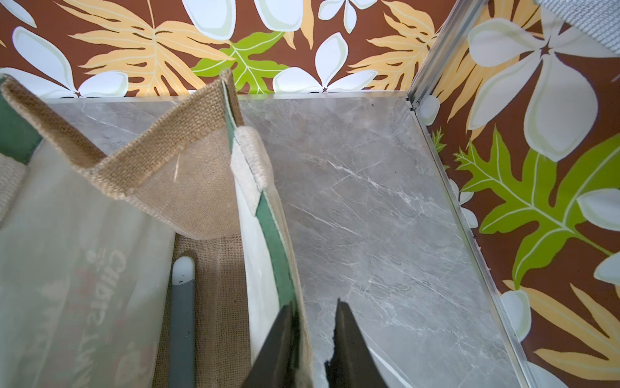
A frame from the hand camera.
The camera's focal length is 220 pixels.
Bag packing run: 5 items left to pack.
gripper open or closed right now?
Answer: The gripper is open, with a gap between its fingertips.
What distance is there between the point at [347, 114] and the grey knife at [183, 319], in mm?
Answer: 424
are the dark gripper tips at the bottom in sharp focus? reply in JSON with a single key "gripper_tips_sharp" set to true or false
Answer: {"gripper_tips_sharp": false}
Need depth of the grey knife at [183, 319] from the camera. Use mm.
Answer: 263
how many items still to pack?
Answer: There are 5 items left to pack.
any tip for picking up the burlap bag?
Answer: Grip the top rim gently
